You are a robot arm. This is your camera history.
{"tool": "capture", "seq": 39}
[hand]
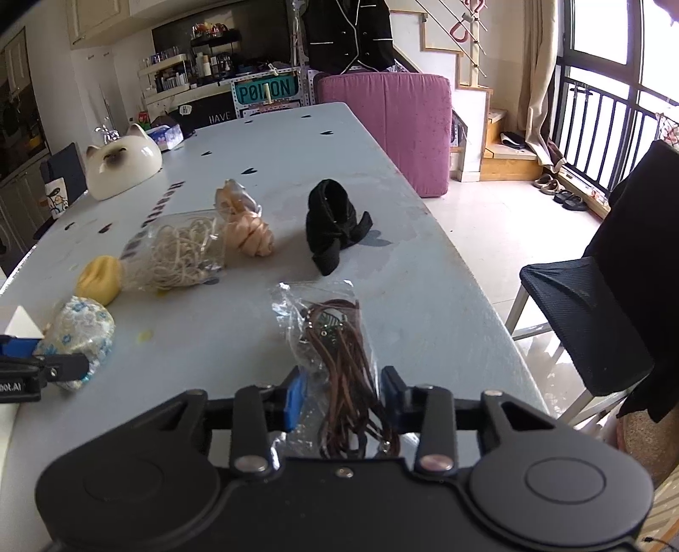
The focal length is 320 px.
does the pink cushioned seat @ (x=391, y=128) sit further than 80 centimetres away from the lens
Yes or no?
Yes.
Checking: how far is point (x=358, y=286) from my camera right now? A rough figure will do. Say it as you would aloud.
Twenty-four centimetres.
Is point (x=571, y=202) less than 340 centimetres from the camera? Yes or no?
Yes.
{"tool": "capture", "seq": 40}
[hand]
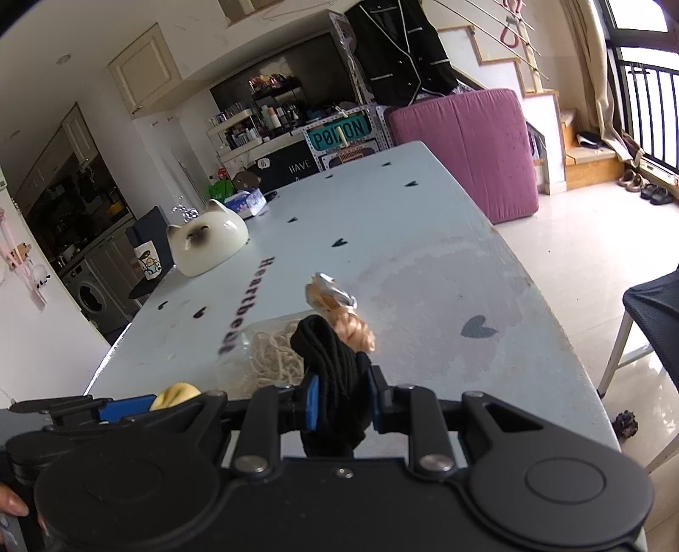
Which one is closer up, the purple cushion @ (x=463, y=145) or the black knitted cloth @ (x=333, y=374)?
The black knitted cloth.
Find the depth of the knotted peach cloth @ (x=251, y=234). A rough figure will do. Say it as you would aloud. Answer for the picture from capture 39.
Twenty-six centimetres.
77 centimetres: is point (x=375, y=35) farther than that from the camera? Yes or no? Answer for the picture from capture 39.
Yes.
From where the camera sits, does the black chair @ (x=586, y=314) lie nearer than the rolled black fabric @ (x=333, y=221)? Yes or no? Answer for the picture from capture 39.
No.
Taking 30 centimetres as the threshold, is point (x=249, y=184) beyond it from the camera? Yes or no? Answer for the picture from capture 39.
Yes.
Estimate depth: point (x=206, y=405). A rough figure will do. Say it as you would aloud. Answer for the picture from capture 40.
Eight centimetres.
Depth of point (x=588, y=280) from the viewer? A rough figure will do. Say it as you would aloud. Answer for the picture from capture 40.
One hundred twelve centimetres.
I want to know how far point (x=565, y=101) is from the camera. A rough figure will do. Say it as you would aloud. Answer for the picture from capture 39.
One hundred sixty-nine centimetres.
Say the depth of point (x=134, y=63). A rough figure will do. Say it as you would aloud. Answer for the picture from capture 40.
One hundred twenty-six centimetres.
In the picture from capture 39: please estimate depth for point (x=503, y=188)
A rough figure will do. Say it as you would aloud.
One hundred ninety-eight centimetres.
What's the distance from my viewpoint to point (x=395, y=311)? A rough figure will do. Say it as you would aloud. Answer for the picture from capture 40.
Thirty-one centimetres.
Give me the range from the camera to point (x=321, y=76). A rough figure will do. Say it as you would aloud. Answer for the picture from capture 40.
One hundred seventy-eight centimetres.
